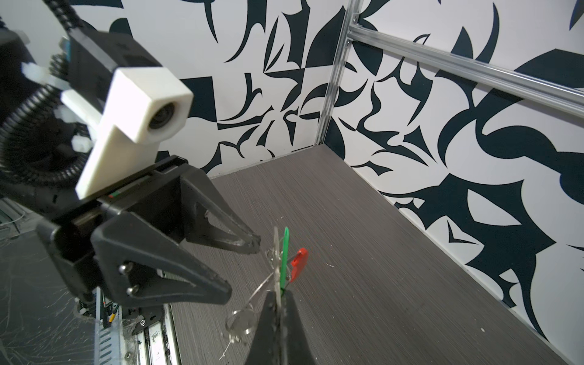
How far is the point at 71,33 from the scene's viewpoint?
0.305ft

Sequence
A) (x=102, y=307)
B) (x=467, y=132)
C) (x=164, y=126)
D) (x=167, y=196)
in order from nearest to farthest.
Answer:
(x=164, y=126), (x=167, y=196), (x=102, y=307), (x=467, y=132)

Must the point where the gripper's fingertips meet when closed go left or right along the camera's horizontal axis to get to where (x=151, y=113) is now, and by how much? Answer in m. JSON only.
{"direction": "left", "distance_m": 0.062}

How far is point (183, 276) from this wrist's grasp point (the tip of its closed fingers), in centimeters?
6.2

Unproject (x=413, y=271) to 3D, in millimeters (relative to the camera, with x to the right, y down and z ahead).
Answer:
(366, 220, 552)

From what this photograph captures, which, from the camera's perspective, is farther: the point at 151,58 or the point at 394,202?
the point at 394,202

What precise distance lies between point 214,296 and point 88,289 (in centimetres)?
8.2

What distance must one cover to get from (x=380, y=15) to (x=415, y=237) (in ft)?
2.100

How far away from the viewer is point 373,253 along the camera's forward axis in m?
0.578

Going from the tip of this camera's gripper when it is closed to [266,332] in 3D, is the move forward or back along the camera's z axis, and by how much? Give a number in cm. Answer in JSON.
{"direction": "back", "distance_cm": 2.6}

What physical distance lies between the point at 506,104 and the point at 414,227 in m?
0.365

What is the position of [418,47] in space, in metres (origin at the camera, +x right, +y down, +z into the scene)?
(0.365, -0.336, 0.533)

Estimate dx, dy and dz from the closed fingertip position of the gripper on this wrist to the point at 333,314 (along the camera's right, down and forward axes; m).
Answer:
(0.124, 0.224, 0.366)

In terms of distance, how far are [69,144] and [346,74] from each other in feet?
2.719

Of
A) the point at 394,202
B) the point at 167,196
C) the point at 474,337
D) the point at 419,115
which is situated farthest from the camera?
the point at 394,202

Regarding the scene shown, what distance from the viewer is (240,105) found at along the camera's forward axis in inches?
27.10

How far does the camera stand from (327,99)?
2.812 feet

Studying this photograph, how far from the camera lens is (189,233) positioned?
187 millimetres

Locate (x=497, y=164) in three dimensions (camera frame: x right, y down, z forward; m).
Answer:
(0.518, -0.046, 0.483)

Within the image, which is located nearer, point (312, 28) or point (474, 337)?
point (474, 337)

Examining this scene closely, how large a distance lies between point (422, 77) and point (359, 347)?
2.144 ft

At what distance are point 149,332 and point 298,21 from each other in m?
0.829

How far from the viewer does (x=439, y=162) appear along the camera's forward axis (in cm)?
58.5

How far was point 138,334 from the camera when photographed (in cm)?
40.2

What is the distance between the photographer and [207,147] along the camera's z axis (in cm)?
71.9

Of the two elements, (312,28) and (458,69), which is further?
(312,28)

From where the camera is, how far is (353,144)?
2.733ft
